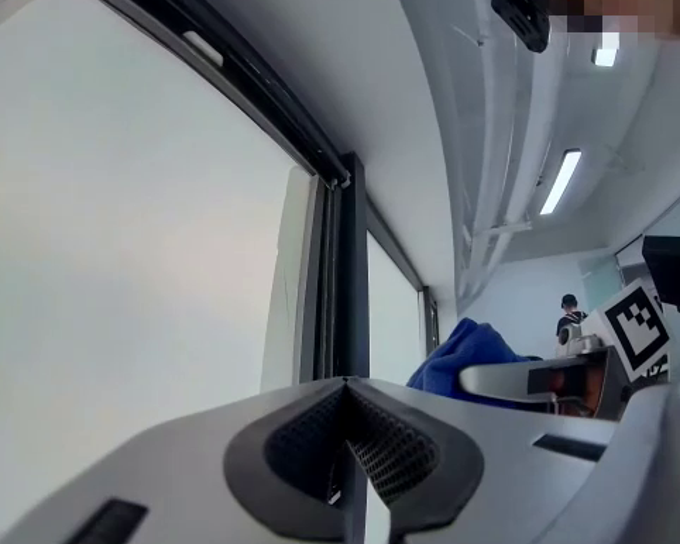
depth of pixel 435,288 = 7 feet.
spatial distance pixel 480,302 to pixel 495,355 = 12 feet.
farther from lens, pixel 535,324 or pixel 495,355 = Pixel 535,324.
